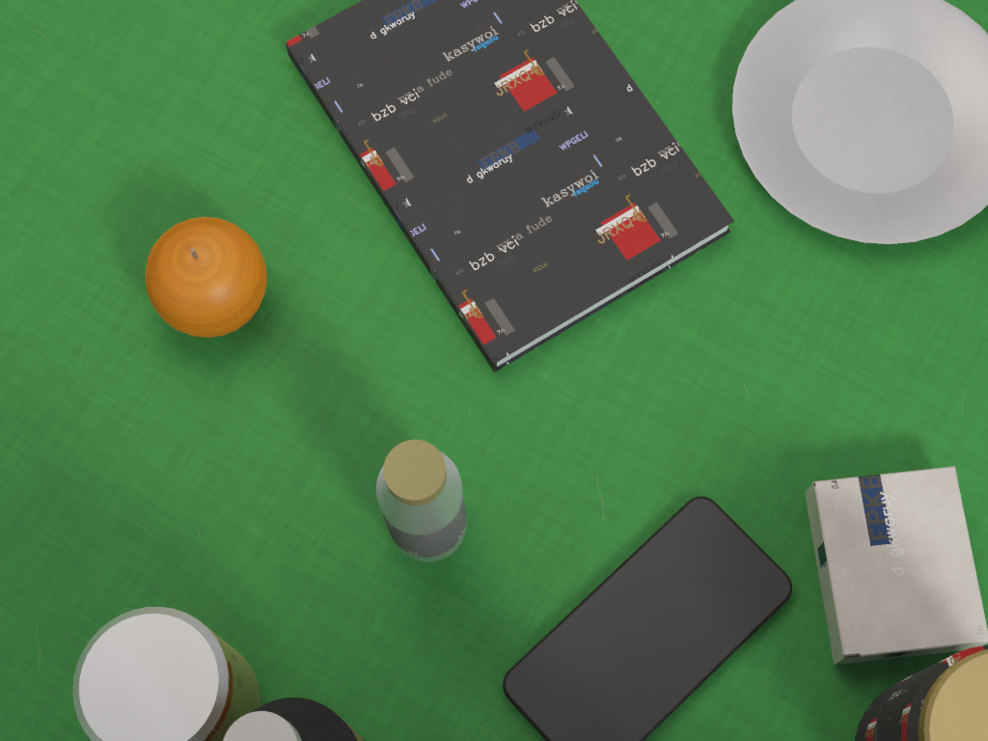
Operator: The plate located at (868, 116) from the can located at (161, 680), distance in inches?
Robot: 20.6
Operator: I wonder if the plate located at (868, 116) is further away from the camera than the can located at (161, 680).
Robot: Yes.
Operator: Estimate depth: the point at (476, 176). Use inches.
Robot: 36.9
